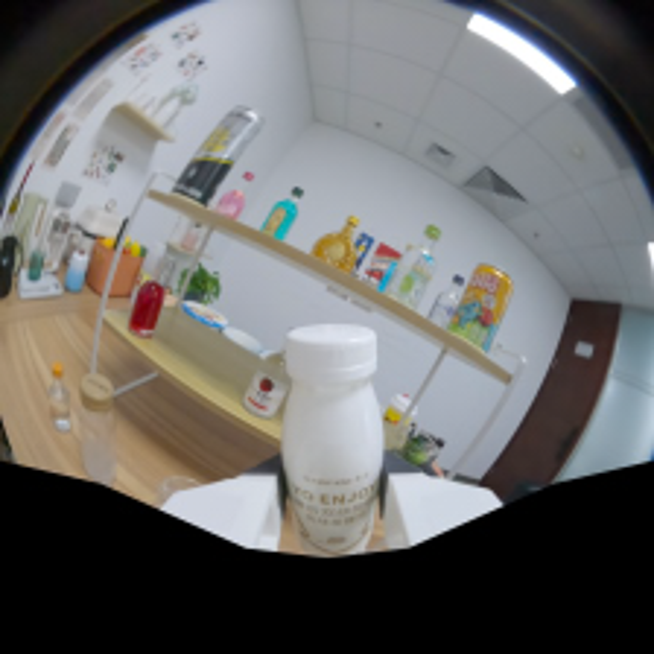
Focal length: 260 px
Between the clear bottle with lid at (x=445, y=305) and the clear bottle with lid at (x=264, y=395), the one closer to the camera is the clear bottle with lid at (x=264, y=395).
